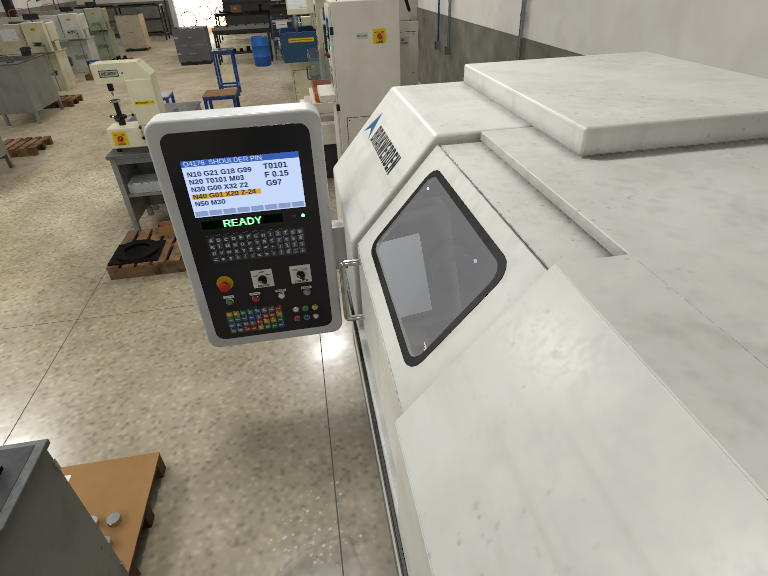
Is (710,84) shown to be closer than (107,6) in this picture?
Yes

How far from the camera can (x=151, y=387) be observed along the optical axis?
9.224 ft

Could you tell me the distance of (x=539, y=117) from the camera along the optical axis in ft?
4.971

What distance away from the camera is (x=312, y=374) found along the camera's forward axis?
9.360 feet

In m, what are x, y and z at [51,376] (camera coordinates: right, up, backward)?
(-2.014, -0.536, -2.920)

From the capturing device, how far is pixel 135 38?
15026 millimetres

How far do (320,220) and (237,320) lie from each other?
0.598m

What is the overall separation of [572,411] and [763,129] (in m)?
1.219

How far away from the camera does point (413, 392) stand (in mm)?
1060

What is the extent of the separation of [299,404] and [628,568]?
2.259 metres

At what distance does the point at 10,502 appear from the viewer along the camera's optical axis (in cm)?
120.0

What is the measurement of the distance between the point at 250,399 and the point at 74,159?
5.508m

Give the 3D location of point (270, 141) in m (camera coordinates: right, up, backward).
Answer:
(-0.409, 0.528, -1.737)

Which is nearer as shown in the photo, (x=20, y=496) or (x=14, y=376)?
(x=20, y=496)

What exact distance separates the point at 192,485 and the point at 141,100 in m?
3.117

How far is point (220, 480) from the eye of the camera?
2.281 metres

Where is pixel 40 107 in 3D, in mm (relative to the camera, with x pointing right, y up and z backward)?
(-5770, 3032, -8097)

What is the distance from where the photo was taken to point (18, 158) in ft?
21.394

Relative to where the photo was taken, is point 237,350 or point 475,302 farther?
point 237,350

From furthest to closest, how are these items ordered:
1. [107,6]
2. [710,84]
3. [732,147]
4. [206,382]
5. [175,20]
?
[175,20] → [107,6] → [206,382] → [710,84] → [732,147]

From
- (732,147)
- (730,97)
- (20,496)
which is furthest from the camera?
(730,97)

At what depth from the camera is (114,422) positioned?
2601 millimetres

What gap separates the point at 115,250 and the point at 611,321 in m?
4.442
